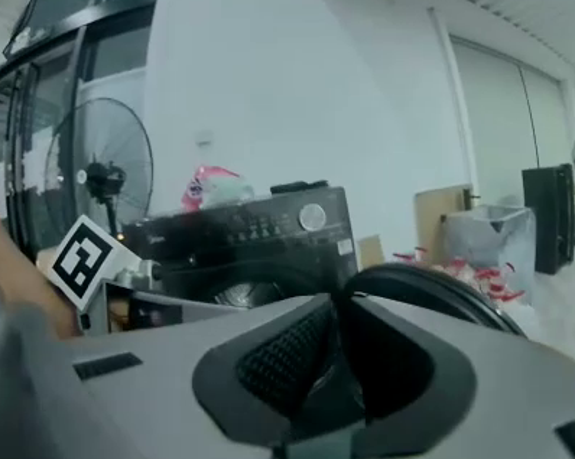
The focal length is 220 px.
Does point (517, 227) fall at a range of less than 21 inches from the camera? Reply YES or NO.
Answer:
NO
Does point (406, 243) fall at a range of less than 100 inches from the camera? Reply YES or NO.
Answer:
YES
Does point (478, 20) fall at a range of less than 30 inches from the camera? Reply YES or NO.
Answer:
NO
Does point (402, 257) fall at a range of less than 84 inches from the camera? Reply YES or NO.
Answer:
YES
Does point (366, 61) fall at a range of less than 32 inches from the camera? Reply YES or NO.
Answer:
NO
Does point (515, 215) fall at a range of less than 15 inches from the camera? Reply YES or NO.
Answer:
NO
